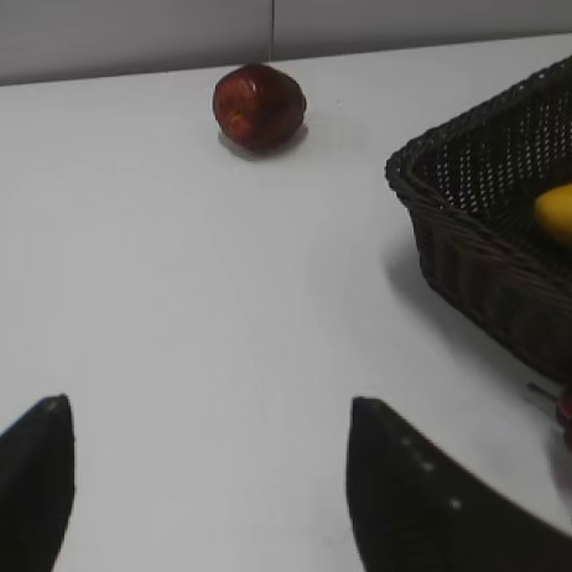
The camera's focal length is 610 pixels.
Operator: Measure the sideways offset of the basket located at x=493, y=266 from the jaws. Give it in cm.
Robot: 15.9 cm right
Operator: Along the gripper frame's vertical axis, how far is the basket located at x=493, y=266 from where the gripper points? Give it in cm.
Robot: 3.9 cm down
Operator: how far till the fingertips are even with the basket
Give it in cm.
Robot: 21.9 cm
